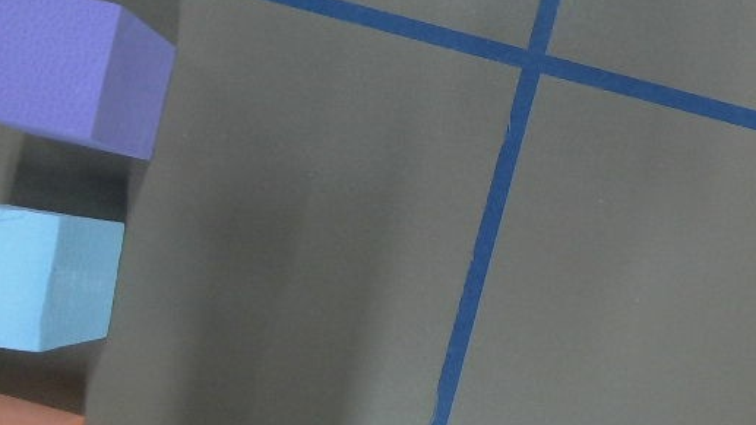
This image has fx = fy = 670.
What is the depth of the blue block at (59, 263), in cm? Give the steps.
Real size: about 6.2 cm
Opposite edges: (59, 213), (59, 348)
Apparent size = 348 - 213 = 135 px
Depth = focal length * real size / apparent size = 670 * 6.2 / 135 = 30.8 cm
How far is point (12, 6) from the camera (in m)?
0.291
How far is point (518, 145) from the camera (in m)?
0.359
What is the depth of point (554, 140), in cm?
35.9
